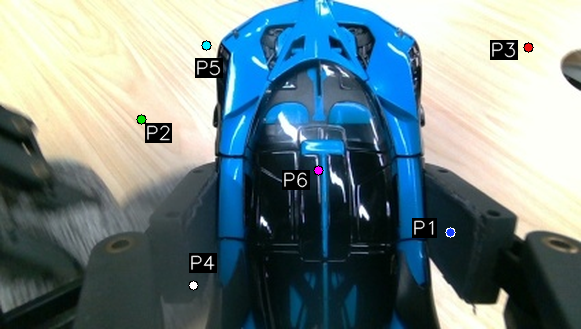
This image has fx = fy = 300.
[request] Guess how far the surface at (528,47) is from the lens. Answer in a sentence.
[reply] I'd say 245 millimetres.
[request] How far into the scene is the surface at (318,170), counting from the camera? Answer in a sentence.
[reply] I'd say 77 millimetres.
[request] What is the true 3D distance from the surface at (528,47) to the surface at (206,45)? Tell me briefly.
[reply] Around 275 millimetres, point to point.
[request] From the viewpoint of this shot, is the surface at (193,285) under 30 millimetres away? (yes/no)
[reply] No.
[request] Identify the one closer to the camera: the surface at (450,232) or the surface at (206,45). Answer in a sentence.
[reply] That would be the surface at (450,232).
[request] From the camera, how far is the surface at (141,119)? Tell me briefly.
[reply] Maybe 243 millimetres.
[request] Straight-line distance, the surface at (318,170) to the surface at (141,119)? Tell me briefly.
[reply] 214 millimetres or so.
